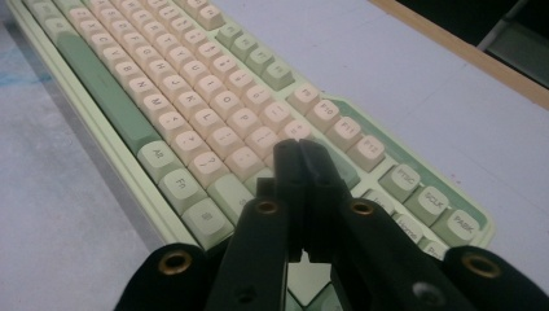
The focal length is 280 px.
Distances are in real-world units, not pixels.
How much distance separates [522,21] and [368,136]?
1544 millimetres

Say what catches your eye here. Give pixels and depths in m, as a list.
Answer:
- keyboard [194, 110]: 0.181 m

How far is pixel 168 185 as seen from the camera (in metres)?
0.15

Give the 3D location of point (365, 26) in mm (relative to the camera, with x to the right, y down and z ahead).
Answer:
(113, -158, 345)

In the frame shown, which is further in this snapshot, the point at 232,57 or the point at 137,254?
the point at 232,57

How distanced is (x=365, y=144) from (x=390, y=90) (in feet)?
0.43

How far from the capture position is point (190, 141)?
0.538 feet

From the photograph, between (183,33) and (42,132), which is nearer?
(42,132)

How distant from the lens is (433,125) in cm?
25.8

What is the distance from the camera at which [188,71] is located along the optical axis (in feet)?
0.65

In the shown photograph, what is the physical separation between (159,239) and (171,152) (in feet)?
0.16

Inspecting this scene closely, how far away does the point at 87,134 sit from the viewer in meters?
0.19

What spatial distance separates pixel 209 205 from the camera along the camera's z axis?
5.70 inches

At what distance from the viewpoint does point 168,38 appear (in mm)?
214

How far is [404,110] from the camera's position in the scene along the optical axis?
26.4 centimetres

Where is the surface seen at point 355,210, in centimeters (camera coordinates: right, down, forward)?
(2.1, 1.4, 7.1)

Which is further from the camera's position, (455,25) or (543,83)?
(455,25)

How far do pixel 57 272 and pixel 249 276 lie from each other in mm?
141
